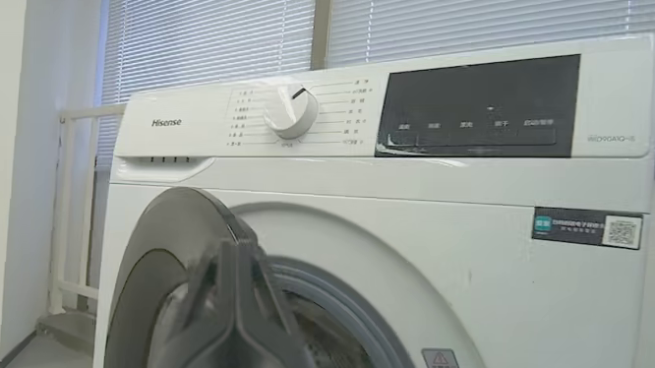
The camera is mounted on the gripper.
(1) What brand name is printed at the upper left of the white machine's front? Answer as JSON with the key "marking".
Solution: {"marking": "Hisense"}
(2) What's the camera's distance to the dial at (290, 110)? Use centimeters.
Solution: 48.9 centimeters
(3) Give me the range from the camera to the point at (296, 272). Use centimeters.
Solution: 47.2 centimeters
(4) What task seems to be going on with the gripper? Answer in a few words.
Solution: Handling the washing machine door
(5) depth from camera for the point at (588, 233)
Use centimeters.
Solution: 37.7 centimeters
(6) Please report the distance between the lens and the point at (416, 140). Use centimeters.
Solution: 43.8 centimeters
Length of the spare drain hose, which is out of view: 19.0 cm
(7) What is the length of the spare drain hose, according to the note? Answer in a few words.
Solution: 19.0 cm
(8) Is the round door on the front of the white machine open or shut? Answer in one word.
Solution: Open
